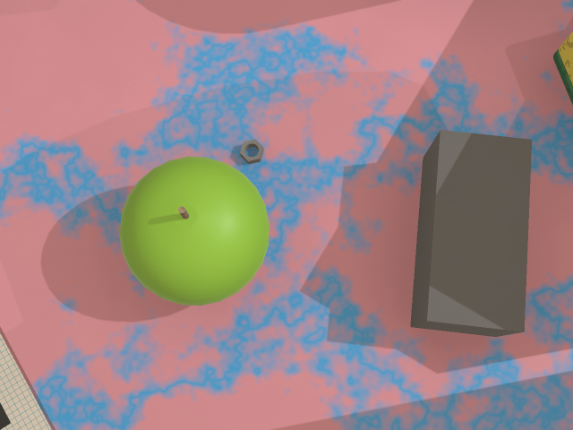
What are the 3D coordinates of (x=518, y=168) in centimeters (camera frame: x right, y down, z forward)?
(9.4, -1.9, 28.4)

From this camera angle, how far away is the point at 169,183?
0.267 meters

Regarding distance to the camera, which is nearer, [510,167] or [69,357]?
[510,167]

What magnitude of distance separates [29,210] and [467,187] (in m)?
0.194

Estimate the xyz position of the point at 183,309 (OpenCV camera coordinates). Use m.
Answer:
(-0.046, 0.042, 0.310)

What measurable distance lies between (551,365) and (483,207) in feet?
0.264

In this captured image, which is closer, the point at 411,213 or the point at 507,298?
the point at 507,298

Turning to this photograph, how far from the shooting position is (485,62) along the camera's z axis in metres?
0.335

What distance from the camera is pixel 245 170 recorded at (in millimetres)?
324

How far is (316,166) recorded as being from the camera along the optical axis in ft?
1.063

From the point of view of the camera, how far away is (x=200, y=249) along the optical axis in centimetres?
26.1

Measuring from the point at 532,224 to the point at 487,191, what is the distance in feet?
0.161

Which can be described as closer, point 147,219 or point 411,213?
point 147,219

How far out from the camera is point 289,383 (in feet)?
0.993

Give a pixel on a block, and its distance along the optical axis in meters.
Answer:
[473,235], 0.278 meters

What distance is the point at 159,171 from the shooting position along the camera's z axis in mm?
274

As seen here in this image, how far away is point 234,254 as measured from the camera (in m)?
0.266

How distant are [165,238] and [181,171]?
28mm
